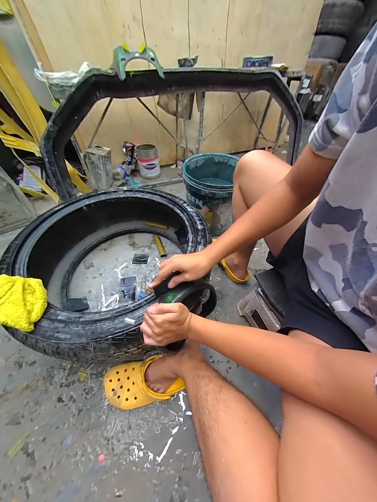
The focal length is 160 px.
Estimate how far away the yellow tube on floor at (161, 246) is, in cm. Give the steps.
Opposite edges: (154, 234), (164, 257)
Real span ≈ 12.8 cm
Span in the image = sqrt((164 - 154)^2 + (257 - 234)^2) = 25 px
Depth = focal length * real span / span in the image = 160 * 12.8 / 25 = 81.9 cm
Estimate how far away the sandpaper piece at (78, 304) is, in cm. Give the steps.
Opposite edges: (65, 305), (89, 304)
Real span ≈ 9.3 cm
Span in the image = sqrt((89 - 65)^2 + (305 - 304)^2) = 24 px
Depth = focal length * real span / span in the image = 160 * 9.3 / 24 = 62.0 cm
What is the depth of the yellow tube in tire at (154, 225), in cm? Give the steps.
Opposite edges: (143, 222), (167, 227)
Real span ≈ 13.8 cm
Span in the image = sqrt((167 - 143)^2 + (227 - 222)^2) = 25 px
Depth = focal length * real span / span in the image = 160 * 13.8 / 25 = 88.3 cm
